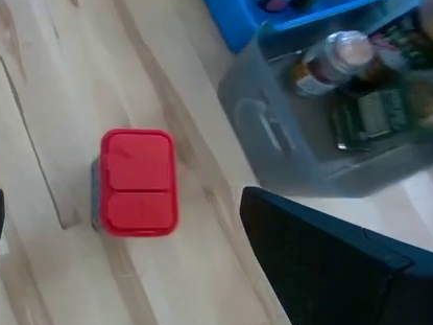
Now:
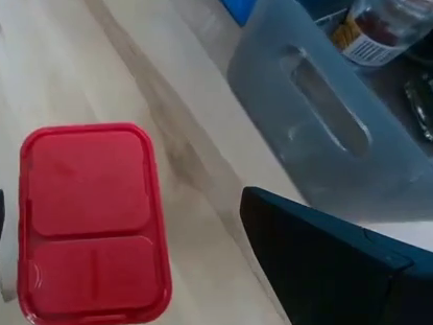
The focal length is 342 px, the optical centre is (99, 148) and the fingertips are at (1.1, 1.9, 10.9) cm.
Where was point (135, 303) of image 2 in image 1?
[161, 225]
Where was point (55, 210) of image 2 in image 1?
[121, 176]
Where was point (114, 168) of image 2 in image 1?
[154, 157]
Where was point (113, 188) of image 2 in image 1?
[152, 168]
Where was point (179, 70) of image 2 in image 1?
[185, 82]
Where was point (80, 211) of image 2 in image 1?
[135, 178]
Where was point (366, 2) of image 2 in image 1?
[314, 54]
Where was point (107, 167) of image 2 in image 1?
[150, 156]
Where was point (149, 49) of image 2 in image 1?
[165, 63]
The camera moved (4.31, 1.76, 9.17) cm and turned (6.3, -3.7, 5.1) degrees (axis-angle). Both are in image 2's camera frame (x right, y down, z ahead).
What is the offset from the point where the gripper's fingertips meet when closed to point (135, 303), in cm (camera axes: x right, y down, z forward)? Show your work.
Match in image 1: (161, 225)
Lens distortion: small
Without the rotation = (161, 225) rotated by (-6.3, 3.7, -5.1) degrees = (195, 260)
Disparity in x = 195 - 135 = 60 px
Pixels from centre = 195 - 99 = 96 px
Depth = (focal length · move right - pixels from centre · move ahead) / disparity = (342 · 4.31 - 96 · 9.17) / 60 = (1474.02 - 880.32) / 60 = 593.7 / 60 = 9.9 cm
Right of the camera = (x - centre x) · depth / focal length = (135 - 99) · 9.9 / 342 = 1.0 cm
Down from the camera = (y - centre y) · depth / focal length = (303 - 148) · 9.9 / 342 = 4.5 cm
From the fingertips = (right, down, depth) - fingertips = (1.0, 4.5, 9.9) - (1.1, 1.9, 10.9) = (-0.1, 2.6, -1.0) cm
Between the fingers? no
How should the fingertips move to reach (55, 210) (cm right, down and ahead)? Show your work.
Match in image 1: (121, 176)
Lens distortion: small
Without the rotation = (121, 176) rotated by (-6.3, 3.7, -5.1) degrees = (148, 212)
Disparity in x = 148 - 55 = 93 px
Pixels from centre = 148 - 99 = 49 px
Depth = (focal length · move right - pixels from centre · move ahead) / disparity = (342 · 4.31 - 49 · 9.17) / 93 = (1474.02 - 449.33) / 93 = 1024.69 / 93 = 11.0 cm
Right of the camera = (x - centre x) · depth / focal length = (55 - 99) · 11.0 / 342 = -1.4 cm
Down from the camera = (y - centre y) · depth / focal length = (210 - 148) · 11.0 / 342 = 2.0 cm
From the fingertips = (right, down, depth) - fingertips = (-1.4, 2.0, 11.0) - (1.1, 1.9, 10.9) = (-2.5, 0.1, 0.1) cm
Between the fingers? maybe
